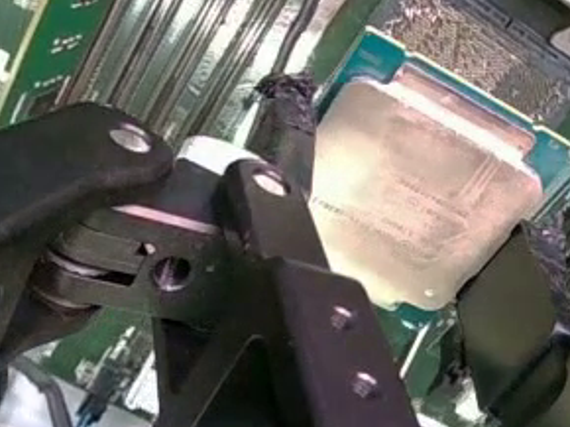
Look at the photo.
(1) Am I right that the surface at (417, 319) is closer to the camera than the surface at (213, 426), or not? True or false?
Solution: False
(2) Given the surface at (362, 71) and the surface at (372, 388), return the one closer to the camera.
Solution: The surface at (372, 388) is closer to the camera.
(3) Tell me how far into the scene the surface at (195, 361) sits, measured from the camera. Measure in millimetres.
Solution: Roughly 107 millimetres from the viewpoint.
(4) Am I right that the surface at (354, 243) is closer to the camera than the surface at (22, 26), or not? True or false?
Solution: True
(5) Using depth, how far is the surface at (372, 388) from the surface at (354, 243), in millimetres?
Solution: Just about 75 millimetres.
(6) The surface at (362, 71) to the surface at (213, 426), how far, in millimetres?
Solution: roughly 79 millimetres
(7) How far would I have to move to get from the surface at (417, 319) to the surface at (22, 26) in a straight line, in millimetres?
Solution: Looks like 117 millimetres.
